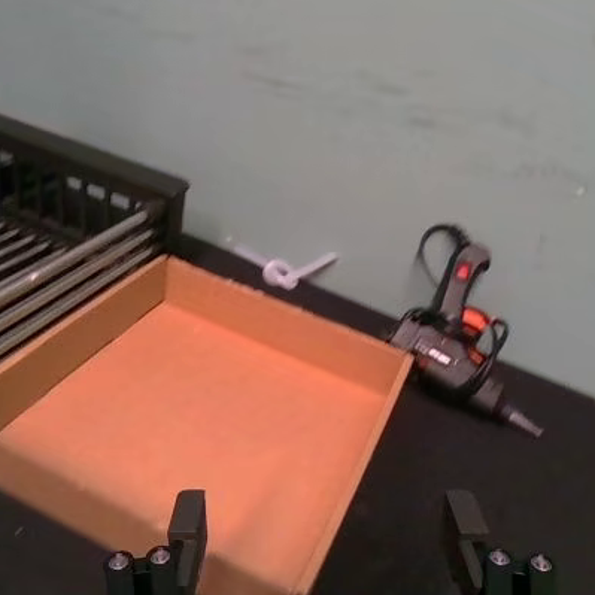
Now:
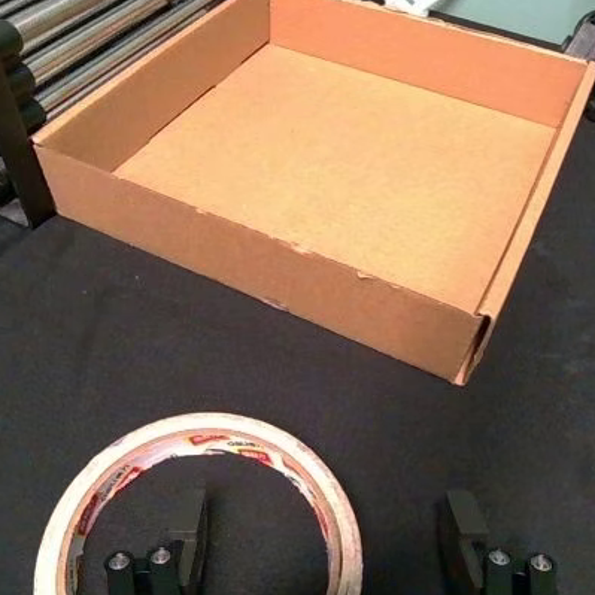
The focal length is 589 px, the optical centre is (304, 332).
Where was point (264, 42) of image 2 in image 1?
[159, 301]
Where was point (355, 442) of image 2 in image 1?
out of view
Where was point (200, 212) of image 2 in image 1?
[80, 488]
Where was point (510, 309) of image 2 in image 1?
[332, 567]
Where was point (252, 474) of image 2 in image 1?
out of view
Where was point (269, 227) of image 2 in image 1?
[141, 484]
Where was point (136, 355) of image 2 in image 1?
out of view
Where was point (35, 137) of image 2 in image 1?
out of view
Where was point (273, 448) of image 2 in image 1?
out of view
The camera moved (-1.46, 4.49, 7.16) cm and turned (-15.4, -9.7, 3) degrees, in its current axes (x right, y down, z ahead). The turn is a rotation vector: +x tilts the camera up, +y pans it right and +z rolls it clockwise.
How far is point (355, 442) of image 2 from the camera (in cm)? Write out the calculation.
In image 1: out of view, so can't triangulate
Depth by eye ≈ 20.3 cm
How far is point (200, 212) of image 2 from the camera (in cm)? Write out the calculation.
In image 1: (80, 488)
Lens distortion: small
With the camera's turn undone = (80, 488) rotated by (15.4, 9.7, -3) degrees = (198, 331)
Disparity in y = 331 − 212 = 119 px
Pixels from centre = 331 − 332 = -1 px
Depth = (focal length × move down − pixels from centre × move ahead) ÷ disparity = (589 × 4.49 − (-1) × 7.16) ÷ 119 = (2644.61 − (-7.16)) ÷ 119 = 2651.77 ÷ 119 = 22.3 cm
